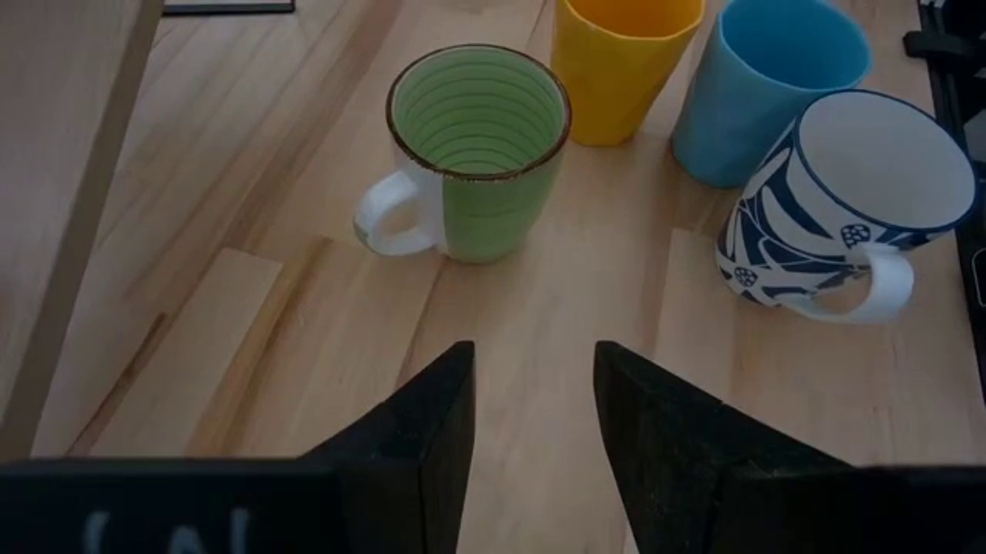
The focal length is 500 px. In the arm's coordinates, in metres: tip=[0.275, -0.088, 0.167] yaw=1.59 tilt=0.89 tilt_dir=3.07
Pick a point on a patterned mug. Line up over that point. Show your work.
Patterned mug: pixel (860, 186)
Going straight down, the gripper lands at: (483, 488)
Offset right in the picture ≈ 0.188 m
Offset up in the picture ≈ 0.133 m
Picture right, in the arm's axes = (cos(yaw), sin(yaw)) = (cos(1.59), sin(1.59)) = (-0.019, 1.000)
Picture up, in the arm's axes = (-sin(yaw), cos(yaw)) = (-1.000, -0.019)
Move = offset right × picture right + offset up × picture up = 0.188 × (-0.019, 1.000) + 0.133 × (-1.000, -0.019) = (-0.137, 0.185) m
Target = tip + move = (0.275, -0.088) + (-0.137, 0.185) = (0.138, 0.097) m
Distance to move = √((-0.137)² + 0.185²) = 0.230 m
Lined up to begin with (within 0.02 m)? 0.230 ≥ 0.02, so no
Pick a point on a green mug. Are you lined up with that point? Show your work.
Green mug: pixel (478, 100)
Going straight down, the gripper lands at: (483, 488)
Offset right in the picture ≈ -0.012 m
Offset up in the picture ≈ 0.181 m
Picture right, in the arm's axes = (cos(yaw), sin(yaw)) = (cos(1.59), sin(1.59)) = (-0.019, 1.000)
Picture up, in the arm's axes = (-sin(yaw), cos(yaw)) = (-1.000, -0.019)
Move = offset right × picture right + offset up × picture up = -0.012 × (-0.019, 1.000) + 0.181 × (-1.000, -0.019) = (-0.181, -0.015) m
Target = tip + move = (0.275, -0.088) + (-0.181, -0.015) = (0.094, -0.103) m
Distance to move = √((-0.181)² + (-0.015)²) = 0.182 m
Lined up (within 0.02 m)? 0.182 ≥ 0.02, so no
